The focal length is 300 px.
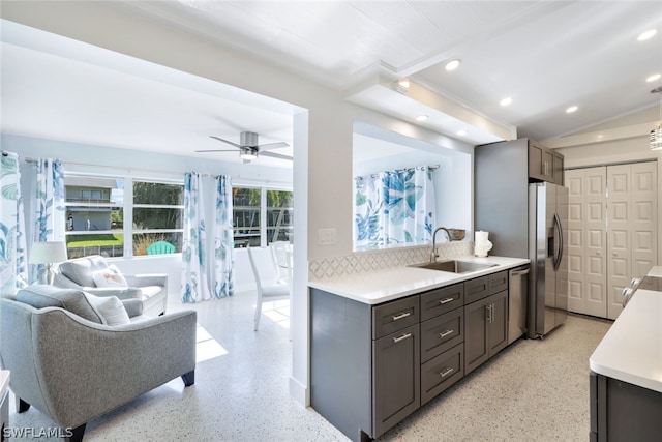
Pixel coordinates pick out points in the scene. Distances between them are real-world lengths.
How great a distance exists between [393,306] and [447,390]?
1099 millimetres

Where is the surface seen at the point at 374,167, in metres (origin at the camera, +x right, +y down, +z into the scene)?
(0.81, -0.99, 5.43)

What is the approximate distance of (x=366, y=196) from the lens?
17.8ft

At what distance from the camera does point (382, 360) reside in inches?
67.0

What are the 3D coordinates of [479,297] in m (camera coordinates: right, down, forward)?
(1.24, 0.64, 2.47)

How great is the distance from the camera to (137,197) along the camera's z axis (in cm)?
473

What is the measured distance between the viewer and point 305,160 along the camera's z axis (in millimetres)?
2145

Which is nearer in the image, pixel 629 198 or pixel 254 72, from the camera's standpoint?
pixel 254 72

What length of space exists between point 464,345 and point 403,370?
77 centimetres

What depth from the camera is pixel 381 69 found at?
6.73 ft

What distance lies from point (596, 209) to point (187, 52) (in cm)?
492

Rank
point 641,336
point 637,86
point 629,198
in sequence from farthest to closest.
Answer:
1. point 629,198
2. point 637,86
3. point 641,336

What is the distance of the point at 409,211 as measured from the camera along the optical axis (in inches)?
182

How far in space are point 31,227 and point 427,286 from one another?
4845mm

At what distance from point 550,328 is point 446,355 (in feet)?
6.67

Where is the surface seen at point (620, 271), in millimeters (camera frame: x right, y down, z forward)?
(3674, 644, 3764)

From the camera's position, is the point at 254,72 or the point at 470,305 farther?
the point at 470,305

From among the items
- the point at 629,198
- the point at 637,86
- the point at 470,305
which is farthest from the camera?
the point at 629,198

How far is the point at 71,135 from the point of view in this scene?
374 cm

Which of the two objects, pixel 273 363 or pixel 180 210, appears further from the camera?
pixel 180 210

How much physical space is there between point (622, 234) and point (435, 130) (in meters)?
2.85

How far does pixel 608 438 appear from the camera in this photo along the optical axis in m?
0.92

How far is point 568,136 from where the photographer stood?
4.09 meters
